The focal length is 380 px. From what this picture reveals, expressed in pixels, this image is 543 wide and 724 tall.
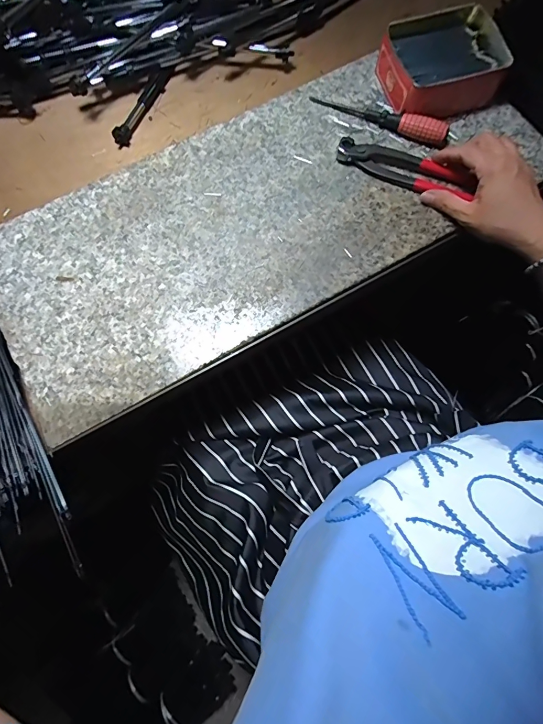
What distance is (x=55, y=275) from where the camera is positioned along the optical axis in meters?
0.402

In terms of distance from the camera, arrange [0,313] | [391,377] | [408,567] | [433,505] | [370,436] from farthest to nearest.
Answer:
[391,377], [370,436], [0,313], [433,505], [408,567]

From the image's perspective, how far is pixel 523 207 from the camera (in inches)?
14.25

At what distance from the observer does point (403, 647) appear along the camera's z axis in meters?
0.171

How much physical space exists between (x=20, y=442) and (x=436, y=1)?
75.5cm

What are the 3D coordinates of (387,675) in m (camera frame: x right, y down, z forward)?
(0.049, 0.132, 0.159)

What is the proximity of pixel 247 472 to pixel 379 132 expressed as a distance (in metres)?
0.443

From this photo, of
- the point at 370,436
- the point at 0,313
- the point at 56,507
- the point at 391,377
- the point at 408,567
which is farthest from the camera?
the point at 391,377

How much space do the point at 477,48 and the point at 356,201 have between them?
0.231 metres

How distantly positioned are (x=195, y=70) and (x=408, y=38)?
26.6cm

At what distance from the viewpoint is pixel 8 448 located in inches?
13.90

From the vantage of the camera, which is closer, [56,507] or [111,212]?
[56,507]

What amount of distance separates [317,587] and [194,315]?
0.274m

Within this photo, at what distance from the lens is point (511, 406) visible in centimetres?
121.1

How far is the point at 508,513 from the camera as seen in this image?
22.4cm

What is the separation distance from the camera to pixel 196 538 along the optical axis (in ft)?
1.617

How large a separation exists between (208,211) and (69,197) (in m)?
0.158

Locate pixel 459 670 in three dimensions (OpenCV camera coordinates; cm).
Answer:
(7.8, 12.8, 15.6)

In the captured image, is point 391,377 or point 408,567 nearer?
point 408,567

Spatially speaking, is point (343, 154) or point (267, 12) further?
point (267, 12)

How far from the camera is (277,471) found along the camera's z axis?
0.495m

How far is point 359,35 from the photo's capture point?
20.51 inches

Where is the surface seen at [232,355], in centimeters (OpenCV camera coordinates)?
(-3.9, -0.7, 38.2)
